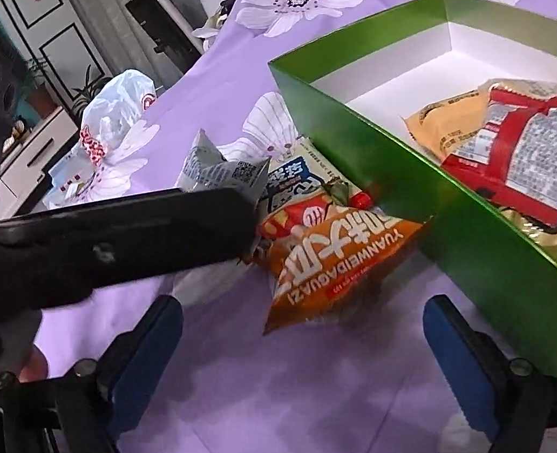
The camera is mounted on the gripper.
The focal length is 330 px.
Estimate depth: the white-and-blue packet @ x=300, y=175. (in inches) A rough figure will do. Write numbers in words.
nine inches
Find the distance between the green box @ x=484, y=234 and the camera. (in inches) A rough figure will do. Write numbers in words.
four inches
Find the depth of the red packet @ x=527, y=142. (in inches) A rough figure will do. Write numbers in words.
four inches
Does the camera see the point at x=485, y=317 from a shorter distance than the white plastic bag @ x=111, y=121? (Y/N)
Y
